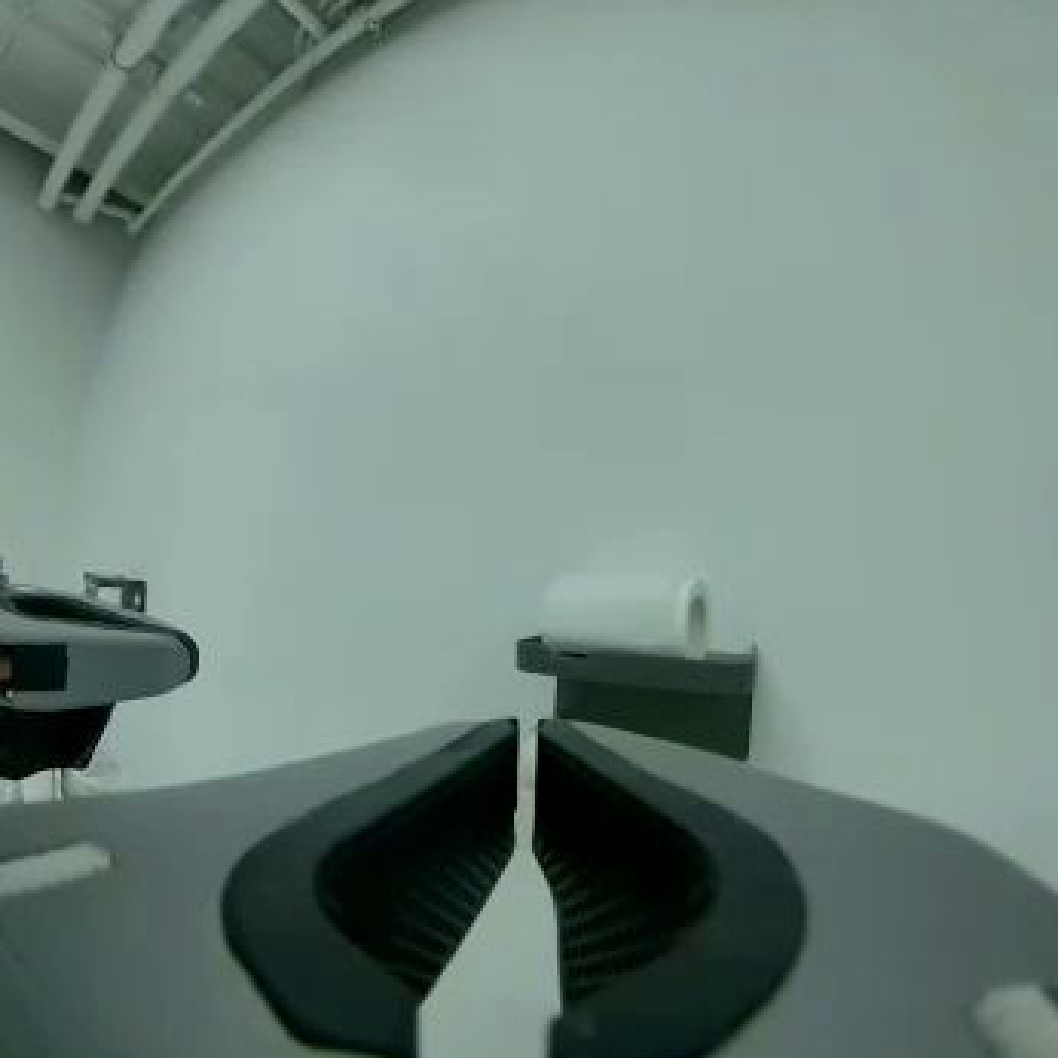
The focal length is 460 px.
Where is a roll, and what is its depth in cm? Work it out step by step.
Position in the image: (625, 616)
Edges: (539, 614), (707, 614)
Apparent size = 707 - 539 = 168 px
Physical size ≈ 11.1 cm
Distance = focal length * physical size / apparent size = 460 * 11.1 / 168 = 30.4 cm
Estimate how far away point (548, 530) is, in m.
0.391
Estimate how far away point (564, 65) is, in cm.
51.8
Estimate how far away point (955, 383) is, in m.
0.253
